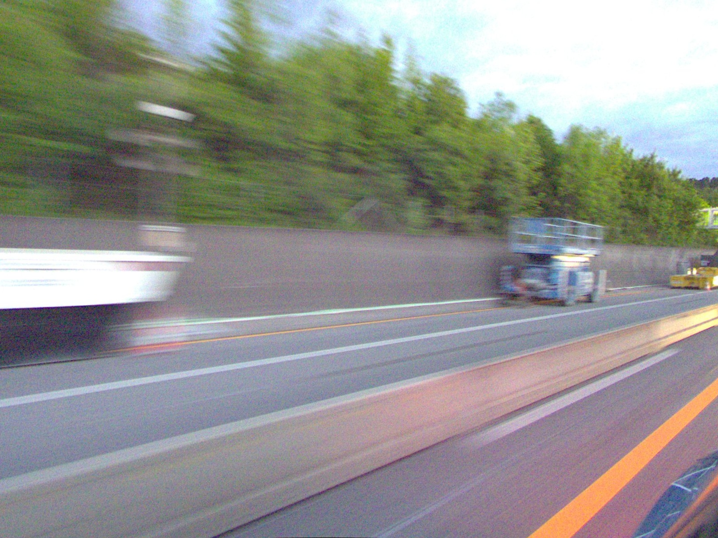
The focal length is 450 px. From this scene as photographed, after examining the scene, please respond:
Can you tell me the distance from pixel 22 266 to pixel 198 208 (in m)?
6.23

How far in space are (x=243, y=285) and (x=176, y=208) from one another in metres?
2.93

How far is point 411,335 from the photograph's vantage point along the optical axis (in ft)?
30.6

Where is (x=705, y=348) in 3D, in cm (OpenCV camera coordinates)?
(634, 139, 865)

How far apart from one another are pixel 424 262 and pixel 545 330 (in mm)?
5789

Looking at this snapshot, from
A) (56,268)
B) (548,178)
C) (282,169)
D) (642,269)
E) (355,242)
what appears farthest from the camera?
(642,269)

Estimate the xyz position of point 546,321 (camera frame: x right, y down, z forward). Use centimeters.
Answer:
(492, 133, 1212)

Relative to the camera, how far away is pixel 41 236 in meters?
7.82

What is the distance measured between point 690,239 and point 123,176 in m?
57.8

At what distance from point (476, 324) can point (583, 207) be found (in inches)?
1042

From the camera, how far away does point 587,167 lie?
32.0 meters

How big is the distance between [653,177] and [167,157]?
51.8m

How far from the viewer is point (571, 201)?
30.1 meters

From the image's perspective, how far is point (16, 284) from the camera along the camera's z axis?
578 centimetres

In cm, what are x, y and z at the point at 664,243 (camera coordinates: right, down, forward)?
(2532, -202, 3887)

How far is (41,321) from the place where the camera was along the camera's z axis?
5.93m

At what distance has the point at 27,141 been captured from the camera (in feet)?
30.8

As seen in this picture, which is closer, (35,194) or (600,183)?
(35,194)

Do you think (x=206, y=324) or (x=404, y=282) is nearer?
(x=206, y=324)

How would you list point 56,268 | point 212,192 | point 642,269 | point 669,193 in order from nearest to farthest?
point 56,268 → point 212,192 → point 642,269 → point 669,193

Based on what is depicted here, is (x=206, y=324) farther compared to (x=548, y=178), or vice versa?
(x=548, y=178)

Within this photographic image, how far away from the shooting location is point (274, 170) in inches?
572

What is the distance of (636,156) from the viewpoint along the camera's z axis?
162 ft
